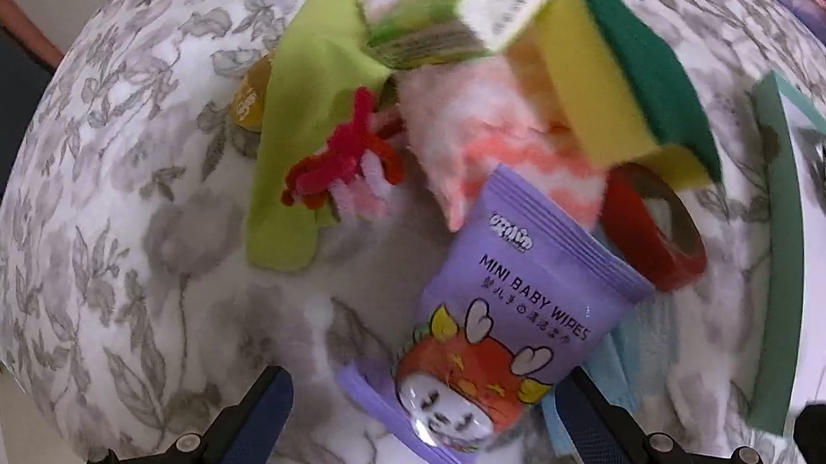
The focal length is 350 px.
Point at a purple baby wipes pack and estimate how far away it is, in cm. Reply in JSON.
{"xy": [526, 292], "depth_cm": 9.3}
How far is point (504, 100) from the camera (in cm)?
9.3
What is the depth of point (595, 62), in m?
0.078
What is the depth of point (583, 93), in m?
0.086
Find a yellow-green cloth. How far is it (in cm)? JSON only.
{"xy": [322, 61], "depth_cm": 13.3}
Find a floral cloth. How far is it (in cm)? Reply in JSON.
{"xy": [127, 308], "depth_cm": 14.5}
